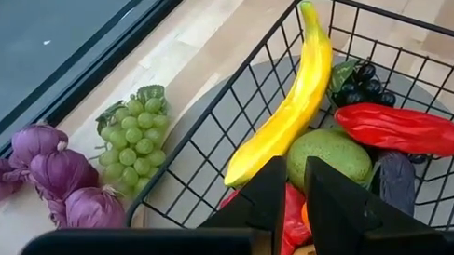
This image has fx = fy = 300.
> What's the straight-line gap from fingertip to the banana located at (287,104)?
about 197 mm
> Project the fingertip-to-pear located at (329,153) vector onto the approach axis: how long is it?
about 144 mm
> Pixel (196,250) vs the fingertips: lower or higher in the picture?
lower
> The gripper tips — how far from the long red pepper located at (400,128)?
about 197 mm
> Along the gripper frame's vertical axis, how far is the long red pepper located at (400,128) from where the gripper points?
down: 44 mm
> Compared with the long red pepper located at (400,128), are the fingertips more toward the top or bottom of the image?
bottom
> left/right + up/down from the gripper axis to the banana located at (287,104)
right: 10 mm / down: 32 mm
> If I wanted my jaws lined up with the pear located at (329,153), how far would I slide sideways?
right: 45 mm
